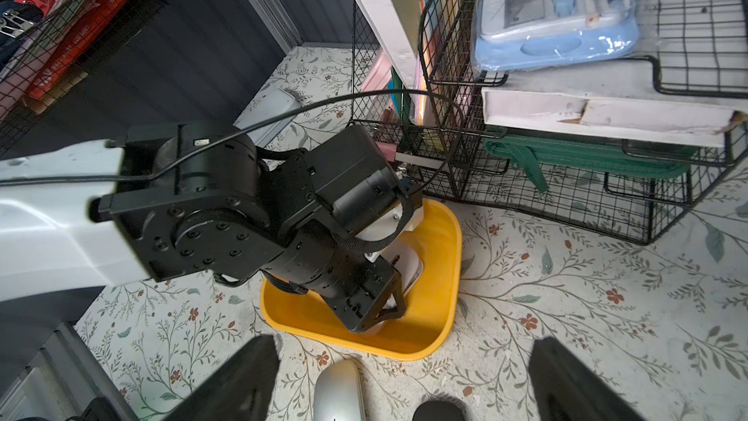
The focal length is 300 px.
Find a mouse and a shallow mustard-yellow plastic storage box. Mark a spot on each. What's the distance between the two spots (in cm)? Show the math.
Mouse: at (336, 406), depth ≈ 32.8 cm
Shallow mustard-yellow plastic storage box: at (411, 335), depth ≈ 33.4 cm
Gap in the image plane ≈ 10.7 cm
Depth gap = 33.4 − 32.8 = 0.6 cm
Straight-line distance = √(gap in the image plane² + depth gap²) = √(10.7² + 0.6²) = 10.7 cm
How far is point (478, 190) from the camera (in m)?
0.421
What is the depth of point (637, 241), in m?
0.332
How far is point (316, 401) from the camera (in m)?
0.339
